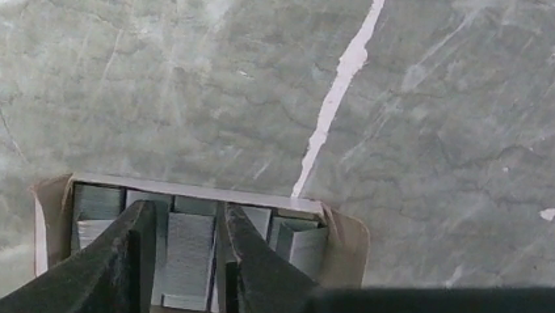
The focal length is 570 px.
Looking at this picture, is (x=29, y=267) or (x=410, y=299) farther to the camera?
(x=29, y=267)

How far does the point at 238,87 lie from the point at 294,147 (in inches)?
0.89

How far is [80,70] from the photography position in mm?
143

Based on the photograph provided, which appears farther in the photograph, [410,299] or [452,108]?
[452,108]

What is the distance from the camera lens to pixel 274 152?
0.156 metres

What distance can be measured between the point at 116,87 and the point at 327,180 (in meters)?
0.063

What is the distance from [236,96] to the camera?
14.9cm

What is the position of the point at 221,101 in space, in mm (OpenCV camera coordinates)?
(-15, -15, 150)

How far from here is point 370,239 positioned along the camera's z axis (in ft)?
0.549

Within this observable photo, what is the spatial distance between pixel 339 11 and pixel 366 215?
0.189 feet

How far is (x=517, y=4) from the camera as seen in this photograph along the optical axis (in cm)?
14.9

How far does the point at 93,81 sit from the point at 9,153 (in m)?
0.032

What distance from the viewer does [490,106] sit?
0.158 m

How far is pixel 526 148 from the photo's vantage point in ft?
0.534

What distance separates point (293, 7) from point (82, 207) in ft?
0.253

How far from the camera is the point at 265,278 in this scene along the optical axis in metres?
0.093

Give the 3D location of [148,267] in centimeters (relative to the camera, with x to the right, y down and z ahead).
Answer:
(-3.3, 2.9, 14.4)

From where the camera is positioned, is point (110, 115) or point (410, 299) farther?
point (110, 115)

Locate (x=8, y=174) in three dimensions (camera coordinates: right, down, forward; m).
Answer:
(-0.075, 0.005, 0.150)

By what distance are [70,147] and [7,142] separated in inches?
0.68

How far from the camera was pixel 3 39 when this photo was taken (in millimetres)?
138
